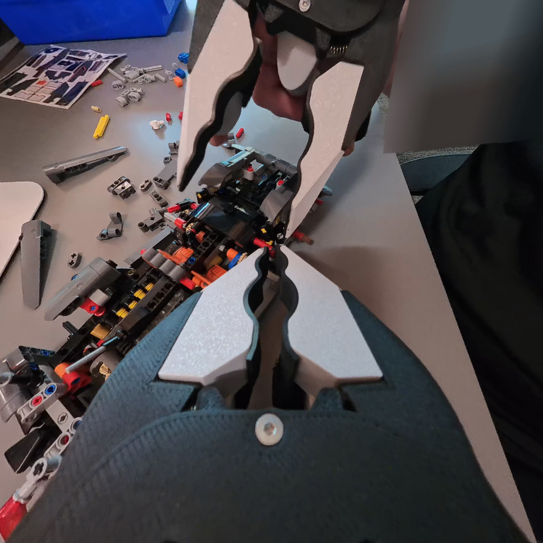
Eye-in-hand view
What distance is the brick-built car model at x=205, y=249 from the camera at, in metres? 0.159 m.
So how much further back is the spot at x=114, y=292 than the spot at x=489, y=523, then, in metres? 0.119 m.
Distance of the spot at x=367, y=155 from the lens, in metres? 0.254 m.
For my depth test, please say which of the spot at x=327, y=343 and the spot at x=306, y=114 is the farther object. The spot at x=306, y=114.
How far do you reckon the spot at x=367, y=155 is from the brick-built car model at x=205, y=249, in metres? 0.213 m.
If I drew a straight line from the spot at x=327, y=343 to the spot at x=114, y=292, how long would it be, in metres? 0.155 m.
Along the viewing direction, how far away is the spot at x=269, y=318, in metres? 0.181 m.
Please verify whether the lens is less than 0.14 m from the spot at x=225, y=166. No.
